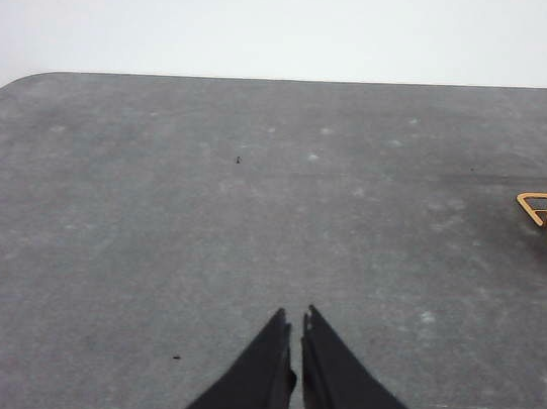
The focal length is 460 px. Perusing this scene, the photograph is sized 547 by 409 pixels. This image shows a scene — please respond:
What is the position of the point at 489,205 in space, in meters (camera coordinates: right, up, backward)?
(0.190, -0.001, -0.396)

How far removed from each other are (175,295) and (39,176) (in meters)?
0.223

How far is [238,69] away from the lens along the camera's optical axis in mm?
702

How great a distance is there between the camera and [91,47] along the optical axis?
2.293 ft

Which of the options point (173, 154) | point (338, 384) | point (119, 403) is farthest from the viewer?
point (173, 154)

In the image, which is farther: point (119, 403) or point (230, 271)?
point (230, 271)

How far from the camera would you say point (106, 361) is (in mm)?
256

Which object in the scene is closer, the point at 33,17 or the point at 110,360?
the point at 110,360

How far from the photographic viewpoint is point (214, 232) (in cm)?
36.0

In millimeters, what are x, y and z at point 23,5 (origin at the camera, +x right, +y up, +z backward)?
(-351, 281, -672)

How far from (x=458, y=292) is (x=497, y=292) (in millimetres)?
27

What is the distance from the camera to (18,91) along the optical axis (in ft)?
2.123

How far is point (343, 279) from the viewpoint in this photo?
12.30 inches

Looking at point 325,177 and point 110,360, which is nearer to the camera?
point 110,360

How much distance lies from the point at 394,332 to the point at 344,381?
0.199 meters

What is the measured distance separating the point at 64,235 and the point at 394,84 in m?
0.525

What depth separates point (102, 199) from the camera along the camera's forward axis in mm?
403

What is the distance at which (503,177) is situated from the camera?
0.442m

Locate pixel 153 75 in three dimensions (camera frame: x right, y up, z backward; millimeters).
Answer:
(-183, 197, -717)

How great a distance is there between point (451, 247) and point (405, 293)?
0.227ft

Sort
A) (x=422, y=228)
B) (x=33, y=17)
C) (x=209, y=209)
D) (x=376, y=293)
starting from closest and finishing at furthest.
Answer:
(x=376, y=293)
(x=422, y=228)
(x=209, y=209)
(x=33, y=17)

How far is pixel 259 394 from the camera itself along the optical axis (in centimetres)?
8.2
